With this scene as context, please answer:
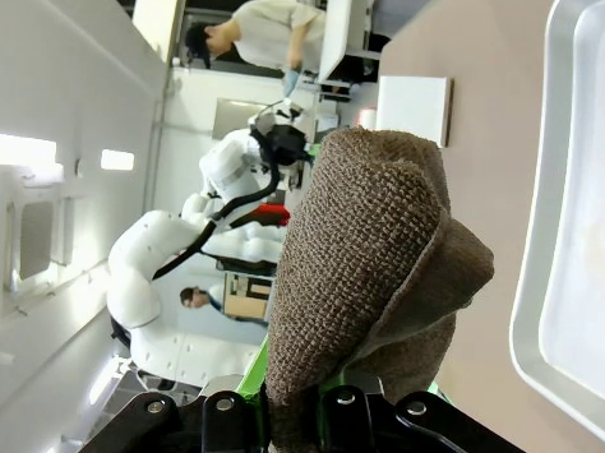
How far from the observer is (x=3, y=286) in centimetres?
242.6

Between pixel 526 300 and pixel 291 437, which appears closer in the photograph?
pixel 291 437

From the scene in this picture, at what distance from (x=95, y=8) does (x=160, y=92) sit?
2.491 metres

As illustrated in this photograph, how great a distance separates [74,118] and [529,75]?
11.429 ft

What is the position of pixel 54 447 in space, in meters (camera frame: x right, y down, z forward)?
(-2.038, 1.869, 3.201)

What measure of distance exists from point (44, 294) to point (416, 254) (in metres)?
3.563

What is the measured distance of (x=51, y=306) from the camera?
315.5cm

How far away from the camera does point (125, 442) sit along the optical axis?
0.089 meters

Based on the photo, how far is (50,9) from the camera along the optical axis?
247.7 cm

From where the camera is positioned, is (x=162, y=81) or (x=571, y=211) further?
(x=162, y=81)

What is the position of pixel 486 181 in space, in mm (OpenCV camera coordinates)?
(228, -53, 544)

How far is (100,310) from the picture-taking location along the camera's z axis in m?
4.346

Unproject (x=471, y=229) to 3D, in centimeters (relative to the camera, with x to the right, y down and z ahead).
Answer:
(21.7, 0.4, 57.3)

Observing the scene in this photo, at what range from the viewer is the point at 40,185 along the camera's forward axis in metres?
2.826

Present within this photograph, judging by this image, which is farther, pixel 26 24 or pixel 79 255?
pixel 79 255

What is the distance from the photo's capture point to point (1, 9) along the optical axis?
6.317 ft

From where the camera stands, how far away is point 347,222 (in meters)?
0.110

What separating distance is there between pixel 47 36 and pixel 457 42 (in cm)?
281.7

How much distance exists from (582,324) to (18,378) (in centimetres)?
322.2

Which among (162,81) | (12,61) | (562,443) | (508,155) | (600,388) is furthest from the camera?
(162,81)

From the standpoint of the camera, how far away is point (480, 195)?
1.831ft

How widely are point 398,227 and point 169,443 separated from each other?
2.87 inches

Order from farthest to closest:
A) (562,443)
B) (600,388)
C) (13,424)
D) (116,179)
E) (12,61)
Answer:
(116,179) → (13,424) → (12,61) → (562,443) → (600,388)
